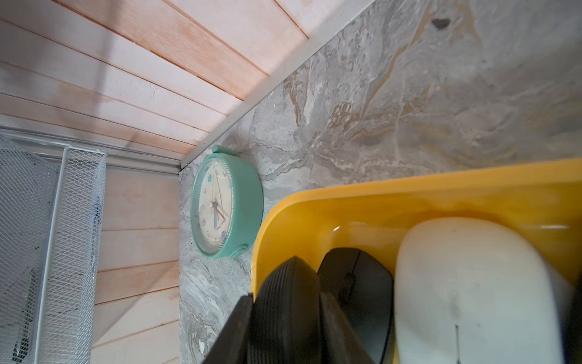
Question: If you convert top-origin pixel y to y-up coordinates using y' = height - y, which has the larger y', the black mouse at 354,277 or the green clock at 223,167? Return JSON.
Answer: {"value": "the green clock"}

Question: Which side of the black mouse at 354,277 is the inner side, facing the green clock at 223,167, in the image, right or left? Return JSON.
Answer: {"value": "left"}

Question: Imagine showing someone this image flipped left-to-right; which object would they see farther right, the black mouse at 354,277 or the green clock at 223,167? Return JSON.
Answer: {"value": "the green clock"}

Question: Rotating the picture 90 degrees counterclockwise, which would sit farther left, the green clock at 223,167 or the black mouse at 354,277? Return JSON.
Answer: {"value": "the green clock"}

